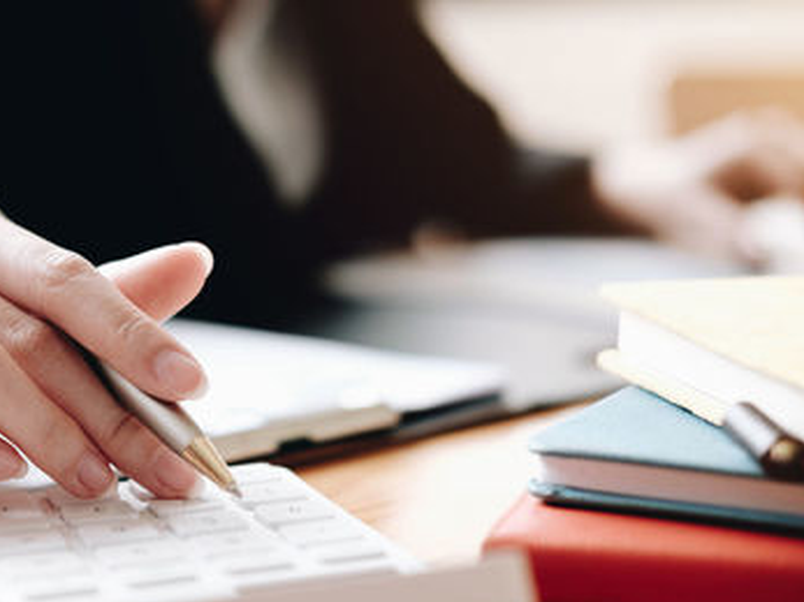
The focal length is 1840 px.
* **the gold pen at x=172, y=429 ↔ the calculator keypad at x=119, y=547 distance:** 4.4 centimetres
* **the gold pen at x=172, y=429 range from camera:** 44.0 centimetres
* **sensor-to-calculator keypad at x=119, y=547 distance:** 40.5 centimetres
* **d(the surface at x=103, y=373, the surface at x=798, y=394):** 17.4 centimetres
